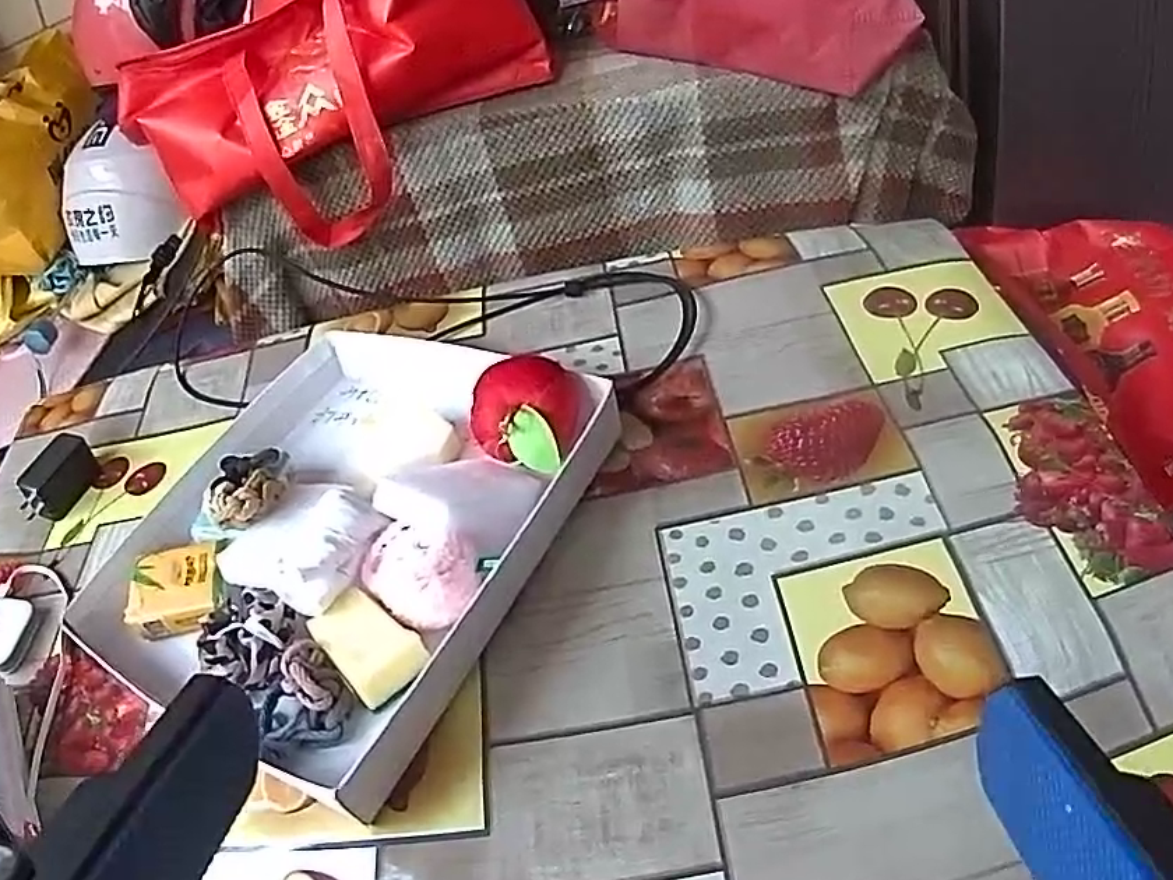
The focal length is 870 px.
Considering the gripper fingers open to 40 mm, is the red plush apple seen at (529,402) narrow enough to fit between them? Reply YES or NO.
NO
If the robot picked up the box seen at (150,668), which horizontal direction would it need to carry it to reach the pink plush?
Right
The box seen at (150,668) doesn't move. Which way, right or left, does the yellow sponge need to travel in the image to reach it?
Left
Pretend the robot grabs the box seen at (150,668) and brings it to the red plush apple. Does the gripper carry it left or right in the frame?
Right
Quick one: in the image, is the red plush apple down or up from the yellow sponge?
Up
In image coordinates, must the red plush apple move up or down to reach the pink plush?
Down
